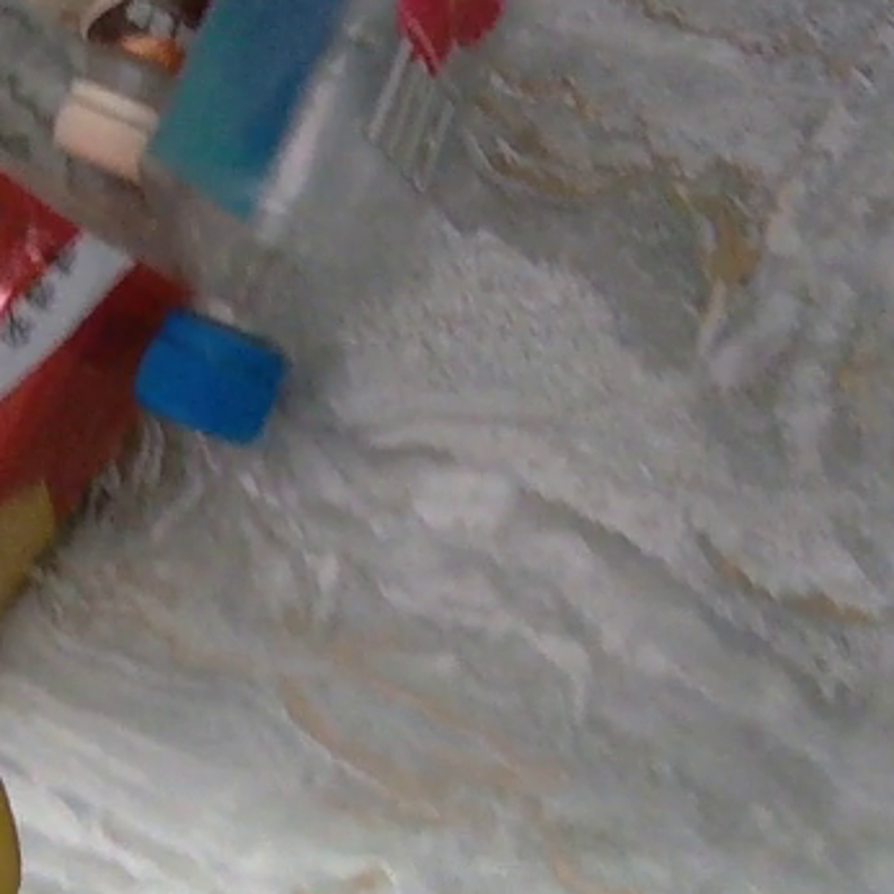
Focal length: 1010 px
Question: With the gripper camera fixed, should the blue cap located at (210,375) be shifted right or left to centre it horizontally?
A: left
B: right
Answer: B

Question: Would a 58 mm forward shift leave the gripper's fingertips beyond the blue cap located at (210,375)?
A: Yes
B: No
Answer: B

